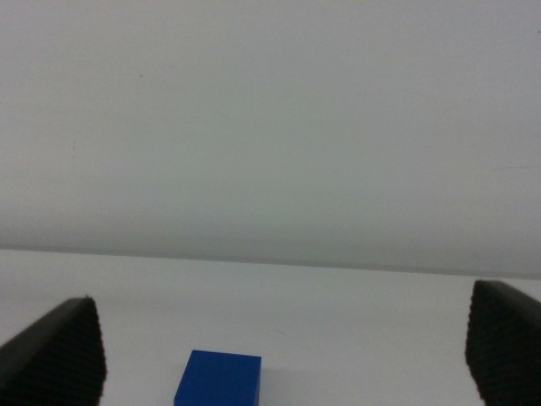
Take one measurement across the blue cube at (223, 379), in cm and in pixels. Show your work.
Real span ≈ 5.5 cm
Edge pixels: (183, 377), (258, 382)
Apparent span = √((258 - 183)² + (382 - 377)²) = 75 px
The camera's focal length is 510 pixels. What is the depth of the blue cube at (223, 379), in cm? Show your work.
Depth = focal length · real span / apparent span = 510 · 5.5 / 75 = 37.4 cm
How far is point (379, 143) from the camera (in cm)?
60.4
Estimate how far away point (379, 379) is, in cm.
43.1
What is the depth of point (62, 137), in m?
0.60
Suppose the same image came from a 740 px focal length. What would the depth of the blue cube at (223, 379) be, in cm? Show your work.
Depth = focal length · real span / apparent span = 740 · 5.5 / 75 = 54.3 cm
